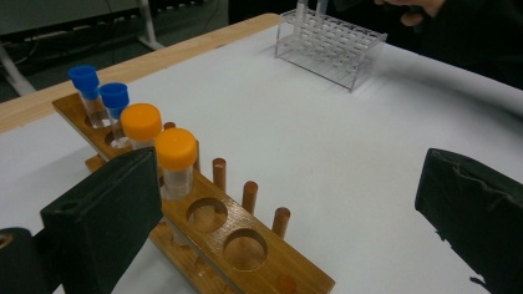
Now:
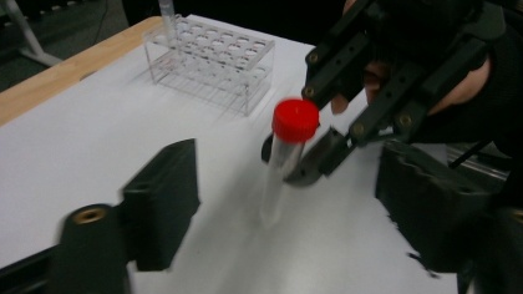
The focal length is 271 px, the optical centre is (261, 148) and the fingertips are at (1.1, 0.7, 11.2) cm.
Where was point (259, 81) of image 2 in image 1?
[365, 66]
